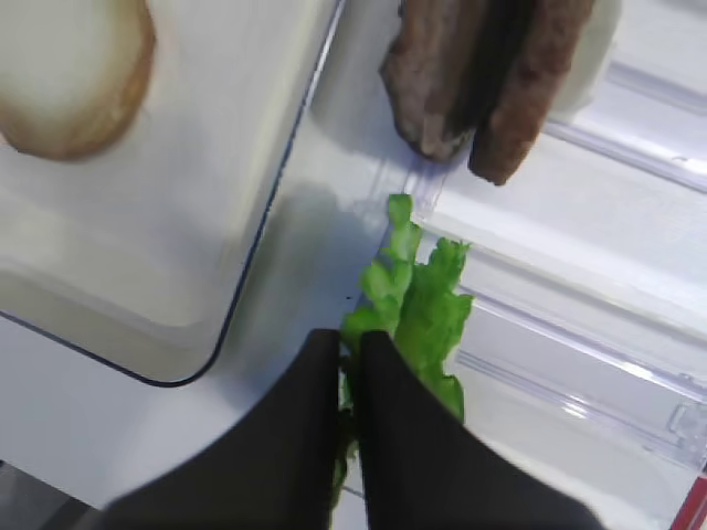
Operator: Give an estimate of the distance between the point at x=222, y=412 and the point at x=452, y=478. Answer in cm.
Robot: 23.3
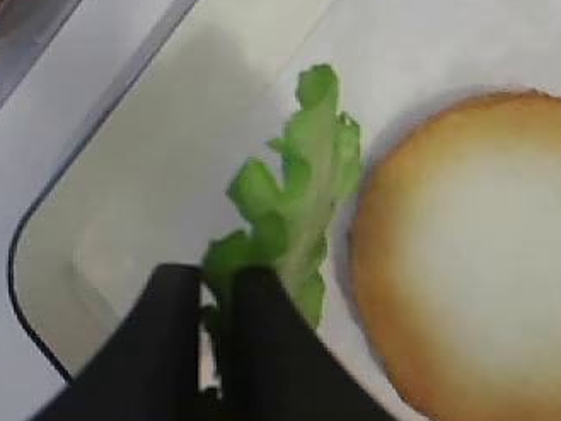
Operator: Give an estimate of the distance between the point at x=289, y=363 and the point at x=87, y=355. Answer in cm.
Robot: 22.5
